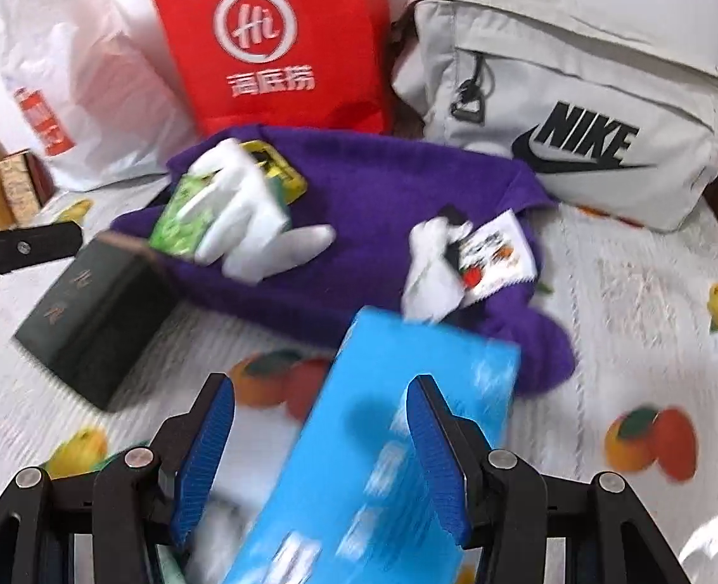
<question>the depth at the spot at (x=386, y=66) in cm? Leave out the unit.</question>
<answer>35.7</answer>
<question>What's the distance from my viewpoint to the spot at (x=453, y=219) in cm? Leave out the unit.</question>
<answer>31.5</answer>
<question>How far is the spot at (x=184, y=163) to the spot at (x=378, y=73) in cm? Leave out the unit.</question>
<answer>21.8</answer>
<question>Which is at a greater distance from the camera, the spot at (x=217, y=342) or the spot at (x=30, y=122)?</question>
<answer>spot at (x=30, y=122)</answer>
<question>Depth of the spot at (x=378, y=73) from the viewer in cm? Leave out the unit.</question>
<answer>34.2</answer>
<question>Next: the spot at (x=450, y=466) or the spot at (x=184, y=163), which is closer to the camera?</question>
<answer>spot at (x=450, y=466)</answer>
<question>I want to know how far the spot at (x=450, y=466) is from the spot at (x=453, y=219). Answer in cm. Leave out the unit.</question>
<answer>26.1</answer>
